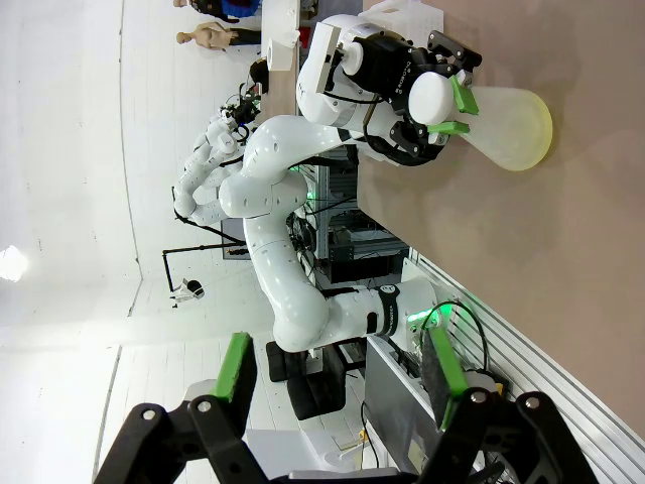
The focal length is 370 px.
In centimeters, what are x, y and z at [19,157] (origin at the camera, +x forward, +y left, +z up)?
(349.3, 395.1, 116.8)

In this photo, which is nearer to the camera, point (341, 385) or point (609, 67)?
point (609, 67)

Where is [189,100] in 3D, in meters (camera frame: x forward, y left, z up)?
(4.099, 1.650, 1.820)

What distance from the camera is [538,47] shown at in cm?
34.7

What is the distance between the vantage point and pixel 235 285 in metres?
4.43

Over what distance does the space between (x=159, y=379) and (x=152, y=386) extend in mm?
109

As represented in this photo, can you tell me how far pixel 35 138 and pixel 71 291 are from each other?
207.1 centimetres

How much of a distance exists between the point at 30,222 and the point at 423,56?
17.304 feet

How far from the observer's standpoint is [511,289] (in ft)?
1.50

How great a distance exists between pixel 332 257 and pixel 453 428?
75.10 inches

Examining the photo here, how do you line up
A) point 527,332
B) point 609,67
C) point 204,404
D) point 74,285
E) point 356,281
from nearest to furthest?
point 204,404 → point 609,67 → point 527,332 → point 356,281 → point 74,285

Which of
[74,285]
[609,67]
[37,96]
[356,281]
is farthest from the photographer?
[74,285]

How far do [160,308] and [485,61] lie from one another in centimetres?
420.7

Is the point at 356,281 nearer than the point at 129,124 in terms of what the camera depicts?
Yes

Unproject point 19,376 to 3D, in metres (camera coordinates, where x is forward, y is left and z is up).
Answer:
(2.598, 3.048, -1.293)

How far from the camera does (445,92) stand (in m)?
0.30

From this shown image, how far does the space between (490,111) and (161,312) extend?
417.2 centimetres

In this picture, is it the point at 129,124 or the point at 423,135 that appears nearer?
the point at 423,135

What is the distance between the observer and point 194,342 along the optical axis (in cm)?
346.3

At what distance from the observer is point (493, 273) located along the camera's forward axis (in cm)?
49.3

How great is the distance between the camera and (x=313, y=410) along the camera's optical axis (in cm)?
246.8

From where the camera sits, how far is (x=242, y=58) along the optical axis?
417.1cm

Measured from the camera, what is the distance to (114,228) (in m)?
4.21
